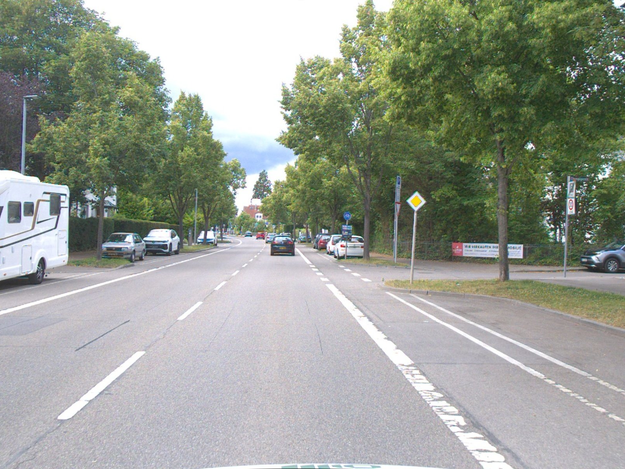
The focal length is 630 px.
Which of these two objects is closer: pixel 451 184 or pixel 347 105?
pixel 347 105

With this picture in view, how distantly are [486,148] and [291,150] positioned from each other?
15679 millimetres

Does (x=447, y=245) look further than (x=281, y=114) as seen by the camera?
Yes

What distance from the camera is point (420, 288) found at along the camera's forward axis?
17.3m

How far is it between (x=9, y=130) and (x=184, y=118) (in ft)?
66.7

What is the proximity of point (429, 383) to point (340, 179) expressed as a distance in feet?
154

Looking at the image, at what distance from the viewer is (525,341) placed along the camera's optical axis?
31.0 ft

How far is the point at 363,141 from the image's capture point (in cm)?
3108

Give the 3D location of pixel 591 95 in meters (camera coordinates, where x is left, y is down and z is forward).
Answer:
(-7.65, -3.62, 17.48)

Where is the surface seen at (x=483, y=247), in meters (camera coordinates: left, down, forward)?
(-9.20, 0.67, 34.28)

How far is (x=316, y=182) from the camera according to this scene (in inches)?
2073

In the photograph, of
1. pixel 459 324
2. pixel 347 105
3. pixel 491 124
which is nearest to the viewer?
pixel 459 324

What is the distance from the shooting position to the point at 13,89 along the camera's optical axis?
29.0m

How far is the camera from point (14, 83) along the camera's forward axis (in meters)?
29.5

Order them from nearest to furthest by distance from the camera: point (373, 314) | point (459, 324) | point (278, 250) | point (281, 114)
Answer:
point (459, 324), point (373, 314), point (281, 114), point (278, 250)

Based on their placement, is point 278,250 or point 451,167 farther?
point 278,250

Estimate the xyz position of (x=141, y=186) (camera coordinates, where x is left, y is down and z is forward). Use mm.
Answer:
(11017, -2970, 40506)

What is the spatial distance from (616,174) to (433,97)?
1826cm

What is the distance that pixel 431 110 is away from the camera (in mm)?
20902

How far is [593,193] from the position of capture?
31.3 meters

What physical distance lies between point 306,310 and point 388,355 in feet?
16.0

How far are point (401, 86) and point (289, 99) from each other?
16.5 metres

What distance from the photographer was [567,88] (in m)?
17.5
